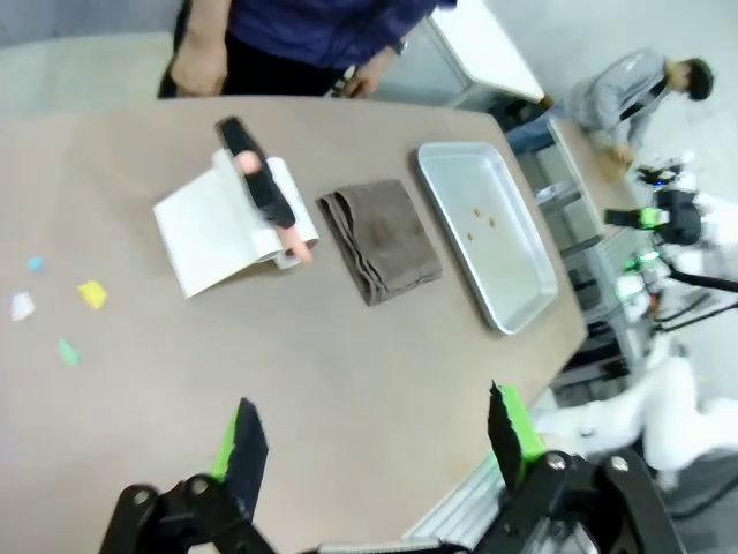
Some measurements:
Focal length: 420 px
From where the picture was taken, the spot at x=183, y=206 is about 38 centimetres away.
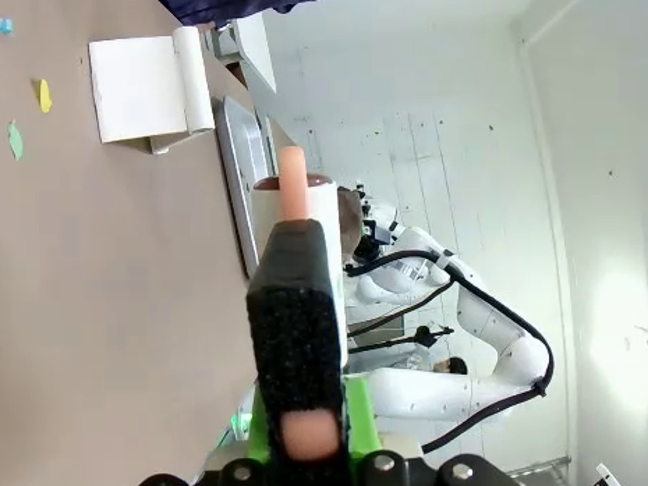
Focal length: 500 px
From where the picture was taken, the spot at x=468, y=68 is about 383 centimetres away.
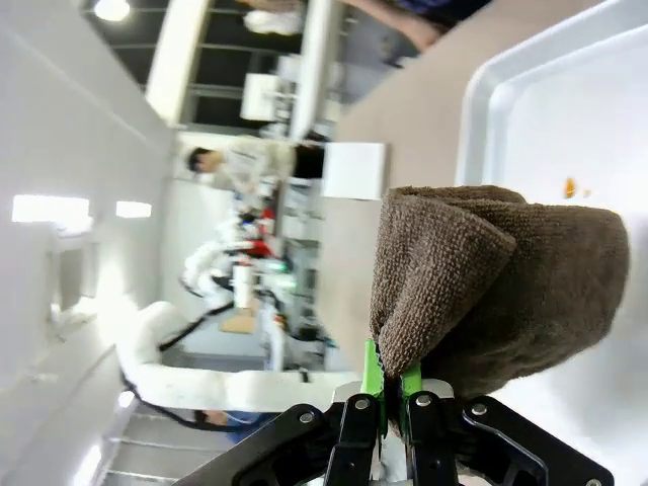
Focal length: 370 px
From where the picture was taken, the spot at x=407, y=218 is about 12 centimetres away.
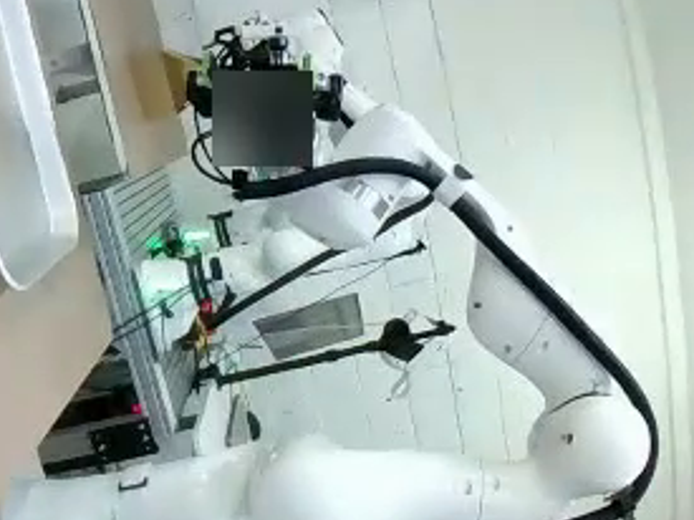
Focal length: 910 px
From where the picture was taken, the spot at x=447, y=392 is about 401 centimetres away.
